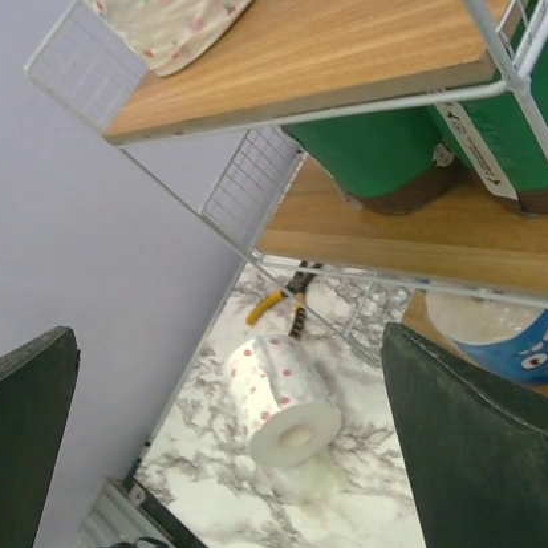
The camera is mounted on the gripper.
Q: For a time-of-flight sensor at the lens, would the dotted paper towel roll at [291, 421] or the top tier return its echo earlier? Answer the top tier or the dotted paper towel roll.
A: The top tier.
Q: A robot must reject the incorrect claim about distance to the camera. Which does it reject: the top tier is nearer or the dotted paper towel roll is nearer?
A: The dotted paper towel roll is nearer.
